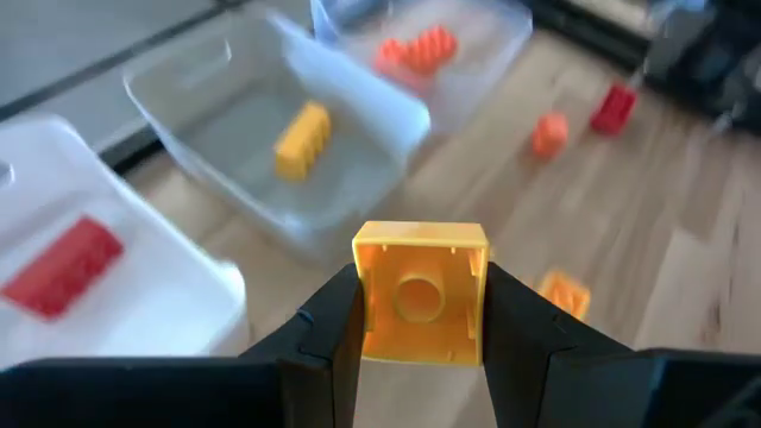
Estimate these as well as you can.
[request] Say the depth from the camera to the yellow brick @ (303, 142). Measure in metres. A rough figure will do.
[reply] 0.32 metres
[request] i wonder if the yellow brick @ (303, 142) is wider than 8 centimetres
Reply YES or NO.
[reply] NO
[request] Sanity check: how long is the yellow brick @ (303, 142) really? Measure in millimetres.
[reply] 73 millimetres
